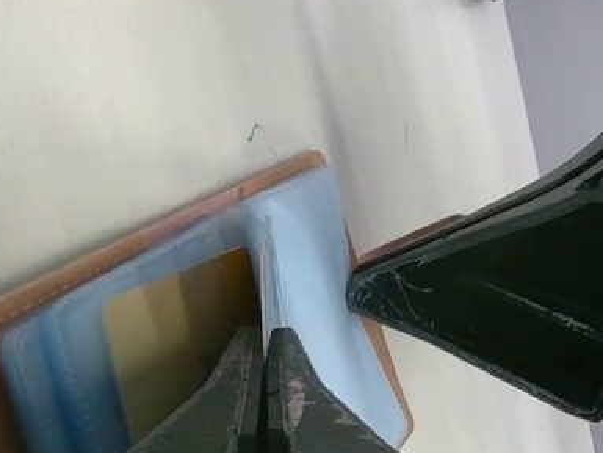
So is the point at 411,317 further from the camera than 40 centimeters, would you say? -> No.
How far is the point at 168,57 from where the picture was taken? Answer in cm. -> 16.6
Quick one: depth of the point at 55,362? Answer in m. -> 0.110
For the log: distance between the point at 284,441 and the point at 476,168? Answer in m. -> 0.363
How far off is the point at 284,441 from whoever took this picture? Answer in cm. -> 8.3
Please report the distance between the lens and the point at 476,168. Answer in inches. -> 16.7
